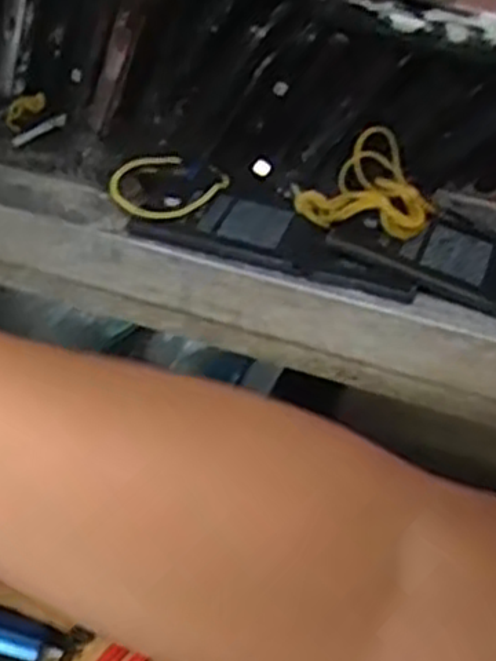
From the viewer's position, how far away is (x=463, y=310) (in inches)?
12.24

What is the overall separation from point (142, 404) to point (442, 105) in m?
0.152

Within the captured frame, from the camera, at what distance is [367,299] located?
0.312 m

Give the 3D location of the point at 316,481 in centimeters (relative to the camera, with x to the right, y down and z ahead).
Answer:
(2.1, 4.7, 28.4)

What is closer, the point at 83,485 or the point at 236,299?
the point at 83,485

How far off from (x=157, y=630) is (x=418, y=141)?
201 mm

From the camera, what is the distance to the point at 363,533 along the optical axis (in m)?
0.282

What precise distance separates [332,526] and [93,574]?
78 millimetres

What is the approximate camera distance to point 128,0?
346 mm

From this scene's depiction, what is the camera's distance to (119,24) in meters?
0.353

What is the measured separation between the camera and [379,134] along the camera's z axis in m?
0.337

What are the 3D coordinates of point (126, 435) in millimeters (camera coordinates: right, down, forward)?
(-38, 33, 288)

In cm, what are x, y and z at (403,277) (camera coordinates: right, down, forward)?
(5.3, -1.8, 31.4)

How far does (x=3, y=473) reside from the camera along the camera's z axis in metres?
0.286

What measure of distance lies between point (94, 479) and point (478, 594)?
122mm

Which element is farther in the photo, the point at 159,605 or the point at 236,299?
the point at 236,299

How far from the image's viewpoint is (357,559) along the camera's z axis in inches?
11.12

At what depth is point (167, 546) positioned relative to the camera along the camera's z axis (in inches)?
11.24

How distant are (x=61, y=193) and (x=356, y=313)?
0.395ft

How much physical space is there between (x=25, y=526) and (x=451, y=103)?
0.207m
